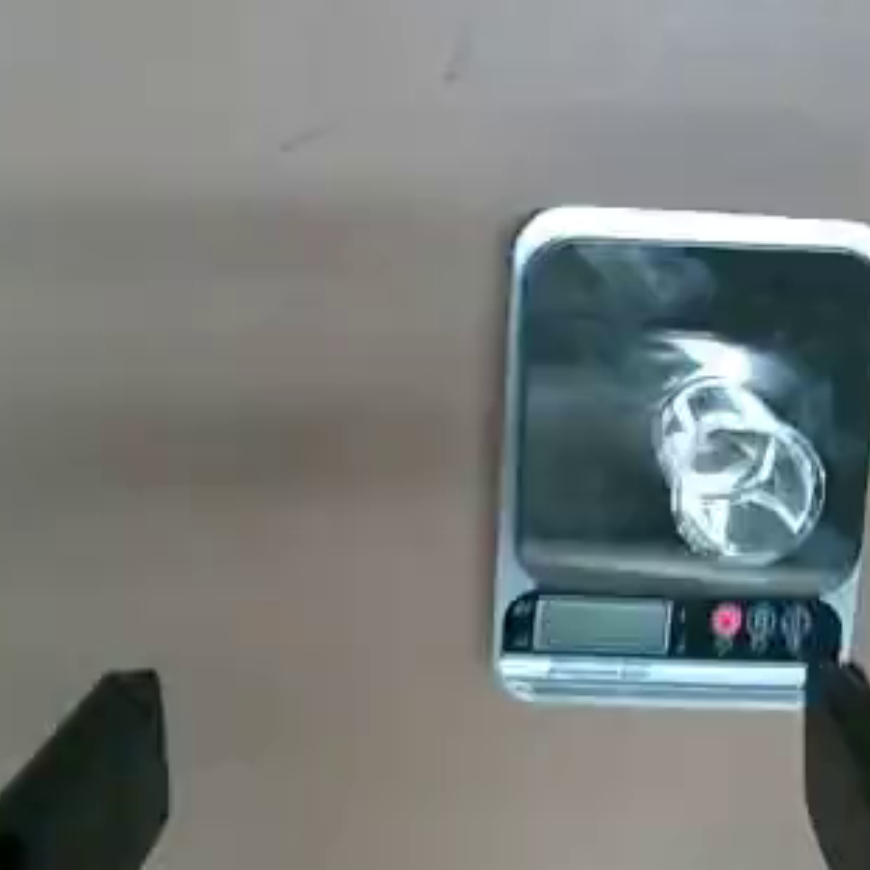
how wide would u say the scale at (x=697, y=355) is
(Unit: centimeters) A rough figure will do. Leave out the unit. 14
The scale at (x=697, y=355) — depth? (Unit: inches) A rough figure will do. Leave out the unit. 16
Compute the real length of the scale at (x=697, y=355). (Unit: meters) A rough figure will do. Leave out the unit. 0.20
